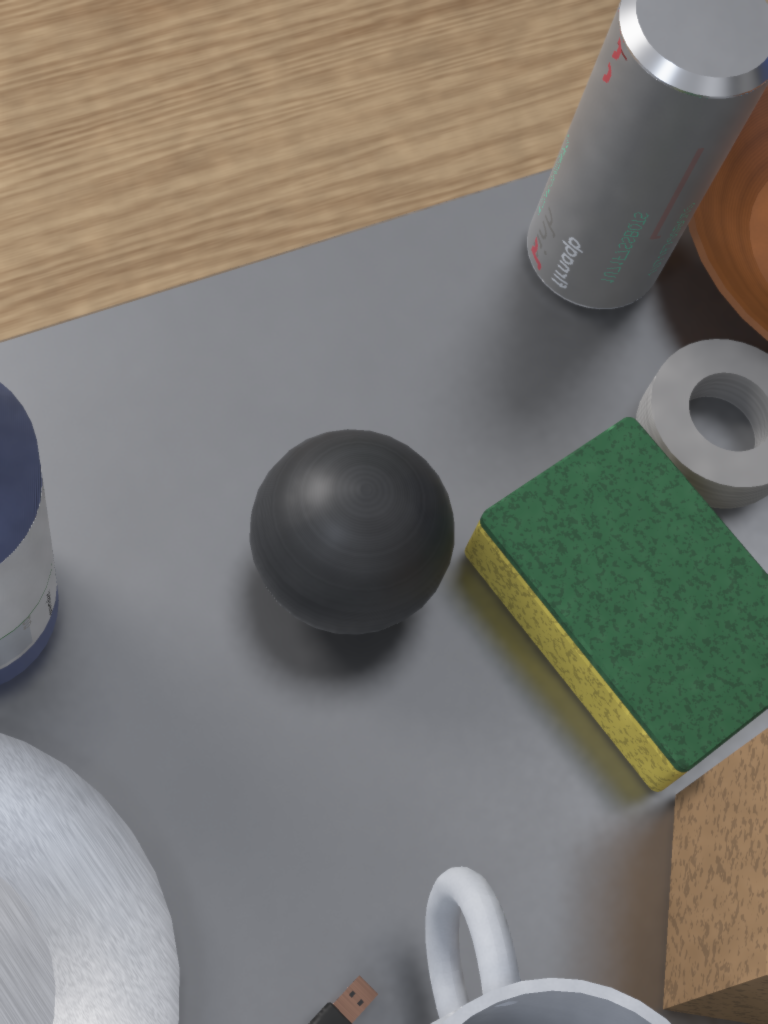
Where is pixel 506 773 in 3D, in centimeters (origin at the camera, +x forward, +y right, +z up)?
(51.0, 4.1, -8.7)

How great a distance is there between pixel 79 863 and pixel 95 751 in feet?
0.13

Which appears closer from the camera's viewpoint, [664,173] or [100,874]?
[100,874]

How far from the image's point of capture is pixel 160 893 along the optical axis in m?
0.46

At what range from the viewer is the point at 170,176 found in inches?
65.83

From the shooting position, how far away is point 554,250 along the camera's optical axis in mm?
567

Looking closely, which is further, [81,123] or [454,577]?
[81,123]

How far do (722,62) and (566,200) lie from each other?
88 millimetres

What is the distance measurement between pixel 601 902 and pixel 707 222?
0.852 ft

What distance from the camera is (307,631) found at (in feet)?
1.71

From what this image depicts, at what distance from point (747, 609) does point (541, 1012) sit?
16.0 cm

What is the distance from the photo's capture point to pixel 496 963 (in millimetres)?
389

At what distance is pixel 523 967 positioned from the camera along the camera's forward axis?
19.12 inches

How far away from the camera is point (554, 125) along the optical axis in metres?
1.78

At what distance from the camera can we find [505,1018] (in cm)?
43.4

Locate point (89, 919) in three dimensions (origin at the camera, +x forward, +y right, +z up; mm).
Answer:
(462, -89, -123)

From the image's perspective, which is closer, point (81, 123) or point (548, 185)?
point (548, 185)
